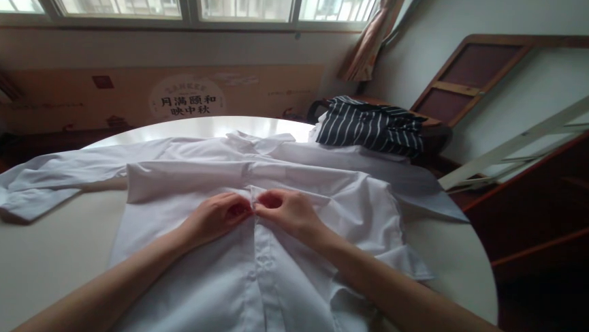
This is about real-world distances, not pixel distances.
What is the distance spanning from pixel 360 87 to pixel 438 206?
6.174 ft

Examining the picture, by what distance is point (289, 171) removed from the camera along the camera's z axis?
1.266 ft

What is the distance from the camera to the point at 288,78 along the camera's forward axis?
5.496 feet

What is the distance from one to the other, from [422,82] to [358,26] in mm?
645

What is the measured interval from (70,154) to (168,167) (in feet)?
0.90

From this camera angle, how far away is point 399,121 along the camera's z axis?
514 millimetres

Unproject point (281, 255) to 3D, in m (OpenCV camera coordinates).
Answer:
(-0.016, 0.136, 0.250)

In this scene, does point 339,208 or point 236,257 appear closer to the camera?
point 236,257

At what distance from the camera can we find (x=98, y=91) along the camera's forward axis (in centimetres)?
109.7

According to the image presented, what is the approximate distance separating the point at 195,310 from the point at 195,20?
5.601ft

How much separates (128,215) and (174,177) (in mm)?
110

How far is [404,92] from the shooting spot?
5.704ft

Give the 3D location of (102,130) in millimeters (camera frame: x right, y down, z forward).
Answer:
(-1347, -337, 1257)

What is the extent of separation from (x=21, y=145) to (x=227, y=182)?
1.84 meters

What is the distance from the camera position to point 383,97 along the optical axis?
73.85 inches

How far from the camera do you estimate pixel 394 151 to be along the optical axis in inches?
17.41

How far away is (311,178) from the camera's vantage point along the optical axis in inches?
15.16

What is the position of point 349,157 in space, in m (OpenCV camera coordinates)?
(0.096, -0.019, 0.444)

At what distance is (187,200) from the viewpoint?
1.100ft
